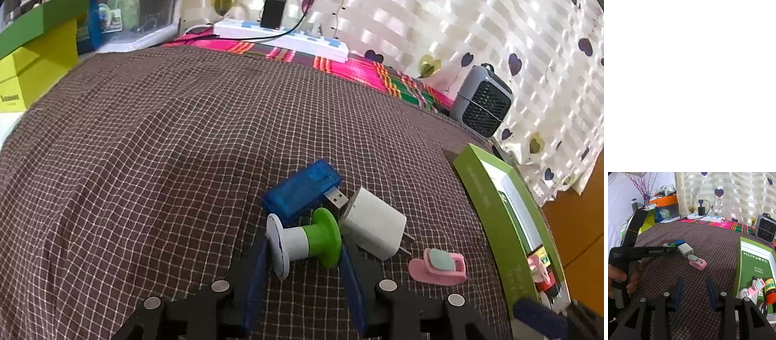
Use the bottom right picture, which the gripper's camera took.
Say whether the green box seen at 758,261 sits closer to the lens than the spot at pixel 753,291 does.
no
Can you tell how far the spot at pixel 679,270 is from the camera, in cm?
19.5 cm
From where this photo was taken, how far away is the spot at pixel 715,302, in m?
0.066 m
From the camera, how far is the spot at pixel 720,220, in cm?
43.8 cm
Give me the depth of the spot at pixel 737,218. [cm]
44.8 cm
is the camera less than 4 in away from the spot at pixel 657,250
no
